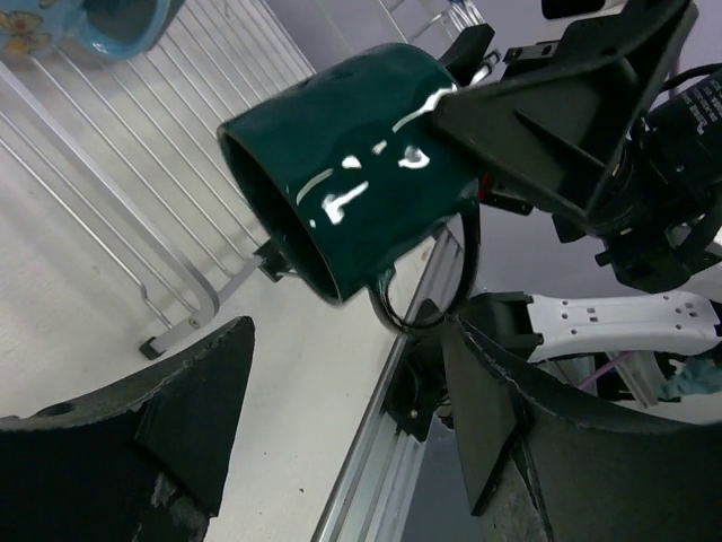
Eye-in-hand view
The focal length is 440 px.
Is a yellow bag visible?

No.

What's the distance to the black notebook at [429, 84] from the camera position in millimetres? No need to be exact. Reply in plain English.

I can't see the black notebook here.

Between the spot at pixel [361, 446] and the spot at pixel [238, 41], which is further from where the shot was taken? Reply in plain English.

The spot at pixel [238, 41] is the farther one.

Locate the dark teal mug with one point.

[361, 182]

